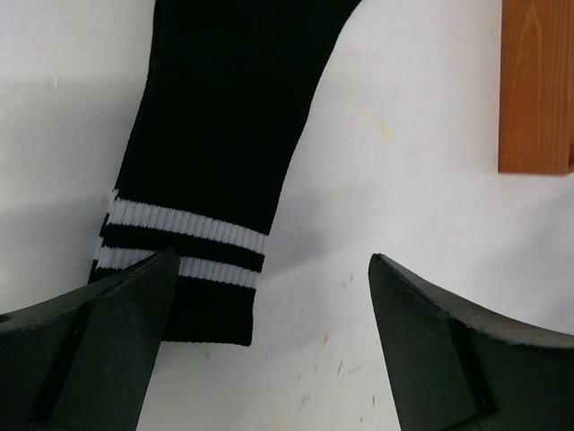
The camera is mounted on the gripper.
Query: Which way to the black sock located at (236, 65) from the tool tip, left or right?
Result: left
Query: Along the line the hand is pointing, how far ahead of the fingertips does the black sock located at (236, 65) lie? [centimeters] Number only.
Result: 6.5
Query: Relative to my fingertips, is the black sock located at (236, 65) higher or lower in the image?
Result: higher
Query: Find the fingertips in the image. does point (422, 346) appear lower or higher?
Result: lower
